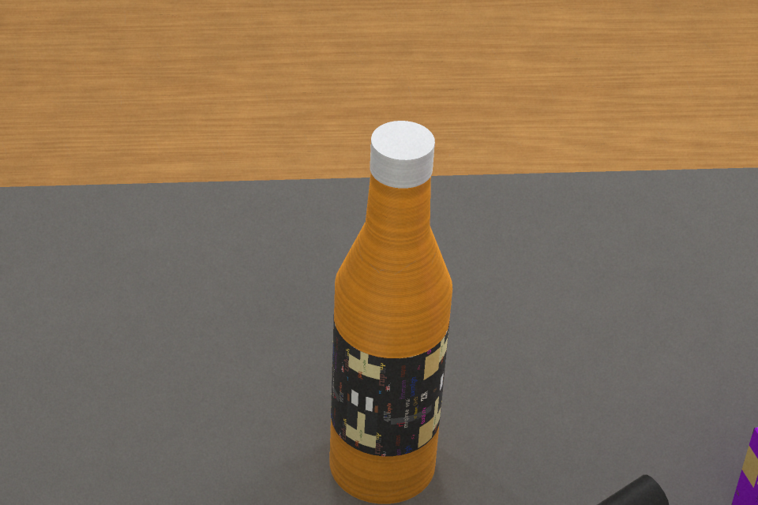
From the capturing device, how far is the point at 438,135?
2128mm

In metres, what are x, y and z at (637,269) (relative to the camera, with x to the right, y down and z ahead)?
(0.168, 0.011, 1.034)

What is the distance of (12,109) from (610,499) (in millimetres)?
1497

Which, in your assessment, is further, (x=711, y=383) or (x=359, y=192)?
(x=359, y=192)

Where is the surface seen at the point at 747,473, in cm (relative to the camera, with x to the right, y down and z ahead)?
(20.0, 12.0, 86.4)

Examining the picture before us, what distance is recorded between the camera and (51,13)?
2.306 meters

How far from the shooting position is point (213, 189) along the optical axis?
107.7 centimetres

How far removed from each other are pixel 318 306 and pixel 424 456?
16.2cm

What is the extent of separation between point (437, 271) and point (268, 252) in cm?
26.1

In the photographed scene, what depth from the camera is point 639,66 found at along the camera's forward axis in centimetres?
226.5

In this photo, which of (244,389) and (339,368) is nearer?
(339,368)

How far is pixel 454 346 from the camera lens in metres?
0.975

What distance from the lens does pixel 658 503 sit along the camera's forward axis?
0.799 m

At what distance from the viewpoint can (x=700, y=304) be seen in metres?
1.012

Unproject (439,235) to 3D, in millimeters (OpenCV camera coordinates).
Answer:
(40, -11, 1051)

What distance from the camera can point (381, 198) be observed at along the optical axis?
75.8 centimetres

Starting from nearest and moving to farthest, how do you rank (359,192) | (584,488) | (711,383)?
(584,488) < (711,383) < (359,192)

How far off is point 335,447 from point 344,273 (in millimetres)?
123

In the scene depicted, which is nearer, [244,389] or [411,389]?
[411,389]

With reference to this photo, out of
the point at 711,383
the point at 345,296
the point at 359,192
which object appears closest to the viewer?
the point at 345,296

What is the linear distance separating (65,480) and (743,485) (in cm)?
37.3

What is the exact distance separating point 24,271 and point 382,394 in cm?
30.0

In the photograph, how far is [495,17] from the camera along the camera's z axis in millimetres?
2344
